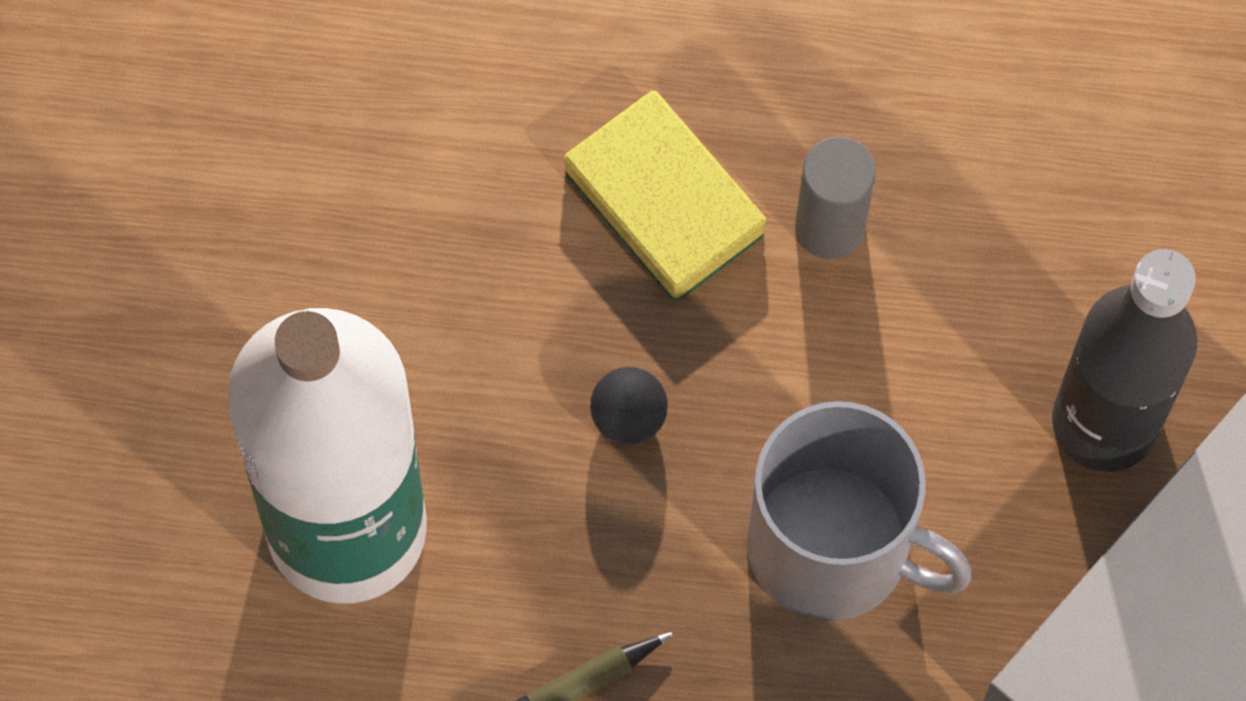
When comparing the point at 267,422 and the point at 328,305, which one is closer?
the point at 267,422

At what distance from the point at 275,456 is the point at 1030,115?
54.5cm

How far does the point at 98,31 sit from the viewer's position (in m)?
2.182

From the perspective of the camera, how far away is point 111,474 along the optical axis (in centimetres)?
209.6

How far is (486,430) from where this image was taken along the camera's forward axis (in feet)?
6.910

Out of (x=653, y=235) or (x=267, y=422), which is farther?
(x=653, y=235)

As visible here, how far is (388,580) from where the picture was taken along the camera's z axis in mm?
2059

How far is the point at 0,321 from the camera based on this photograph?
2.125m

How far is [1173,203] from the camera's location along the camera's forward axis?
2153mm

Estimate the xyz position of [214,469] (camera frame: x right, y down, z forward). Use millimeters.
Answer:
(-225, 66, 2098)

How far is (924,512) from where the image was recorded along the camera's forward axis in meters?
2.093

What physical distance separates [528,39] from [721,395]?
0.790 feet

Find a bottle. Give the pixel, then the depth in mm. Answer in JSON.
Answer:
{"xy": [330, 453], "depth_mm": 1843}

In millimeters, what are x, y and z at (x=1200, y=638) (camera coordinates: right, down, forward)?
(306, 152, 2015)

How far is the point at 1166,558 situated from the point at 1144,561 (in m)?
0.012

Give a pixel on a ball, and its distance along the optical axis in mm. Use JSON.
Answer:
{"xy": [629, 405], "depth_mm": 2067}

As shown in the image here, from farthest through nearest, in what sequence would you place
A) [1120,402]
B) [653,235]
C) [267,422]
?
[653,235]
[1120,402]
[267,422]

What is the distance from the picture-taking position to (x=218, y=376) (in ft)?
6.940

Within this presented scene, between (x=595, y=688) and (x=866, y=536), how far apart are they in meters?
0.172
